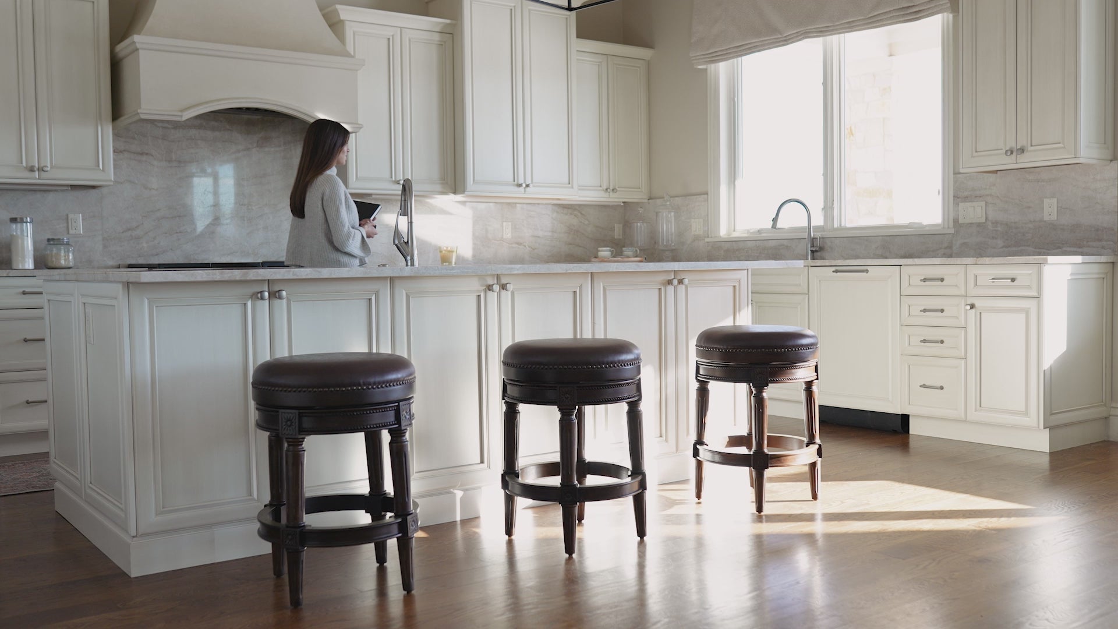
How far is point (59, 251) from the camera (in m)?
4.797
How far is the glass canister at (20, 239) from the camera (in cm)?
476.6
